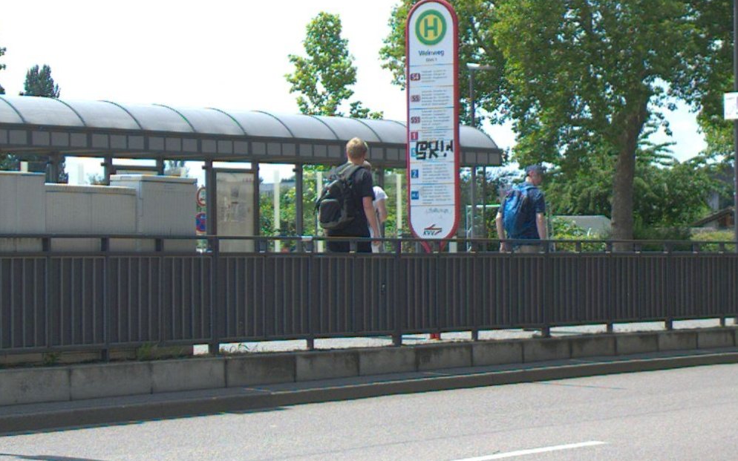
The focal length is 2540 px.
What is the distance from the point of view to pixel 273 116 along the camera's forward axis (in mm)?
40643

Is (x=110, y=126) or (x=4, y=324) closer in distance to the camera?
(x=4, y=324)

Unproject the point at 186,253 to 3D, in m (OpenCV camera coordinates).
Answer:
(-1.41, 0.18, 19.70)

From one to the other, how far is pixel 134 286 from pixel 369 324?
3328 mm

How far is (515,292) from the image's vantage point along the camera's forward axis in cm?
2428

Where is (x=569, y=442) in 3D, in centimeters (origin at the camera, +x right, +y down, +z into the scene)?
(134, 141, 1719)

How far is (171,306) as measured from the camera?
767 inches

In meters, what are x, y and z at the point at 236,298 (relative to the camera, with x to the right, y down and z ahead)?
(-1.05, 0.54, 20.14)

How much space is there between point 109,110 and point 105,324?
1843cm

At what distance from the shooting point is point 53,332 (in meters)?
18.3

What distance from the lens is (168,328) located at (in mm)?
19408

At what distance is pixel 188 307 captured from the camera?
19661 mm

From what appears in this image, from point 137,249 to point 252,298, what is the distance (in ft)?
5.03

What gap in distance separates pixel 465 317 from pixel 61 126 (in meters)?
13.6

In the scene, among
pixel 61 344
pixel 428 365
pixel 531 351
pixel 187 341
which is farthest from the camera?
pixel 531 351

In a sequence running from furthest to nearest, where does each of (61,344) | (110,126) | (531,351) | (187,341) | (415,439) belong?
(110,126) > (531,351) > (187,341) > (61,344) > (415,439)

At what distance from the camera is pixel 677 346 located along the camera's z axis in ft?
88.0

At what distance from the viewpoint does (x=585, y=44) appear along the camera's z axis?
7763 cm

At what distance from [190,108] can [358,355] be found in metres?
17.8

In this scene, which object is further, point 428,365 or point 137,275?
point 428,365

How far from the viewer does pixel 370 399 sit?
20.5 m

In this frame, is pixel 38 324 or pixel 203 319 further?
pixel 203 319

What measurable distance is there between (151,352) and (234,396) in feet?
2.43
